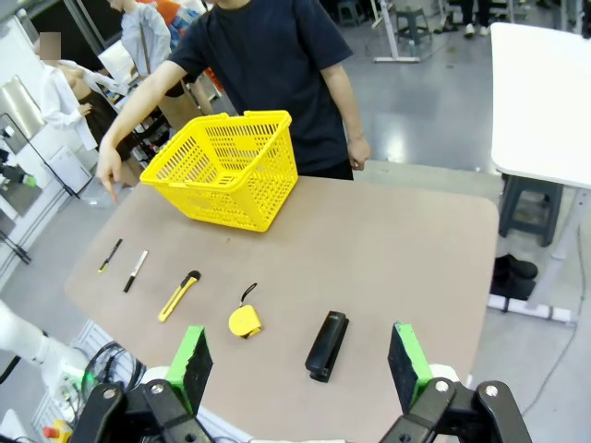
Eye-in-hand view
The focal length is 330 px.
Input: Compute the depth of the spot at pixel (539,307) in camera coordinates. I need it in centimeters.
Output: 117.4cm
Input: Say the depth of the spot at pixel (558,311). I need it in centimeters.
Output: 113.0cm
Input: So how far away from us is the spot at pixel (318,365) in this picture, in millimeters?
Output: 500mm
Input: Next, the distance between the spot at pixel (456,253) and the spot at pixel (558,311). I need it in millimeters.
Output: 1072mm
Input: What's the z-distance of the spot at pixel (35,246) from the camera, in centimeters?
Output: 333.5cm
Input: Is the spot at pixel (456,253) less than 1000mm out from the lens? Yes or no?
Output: yes
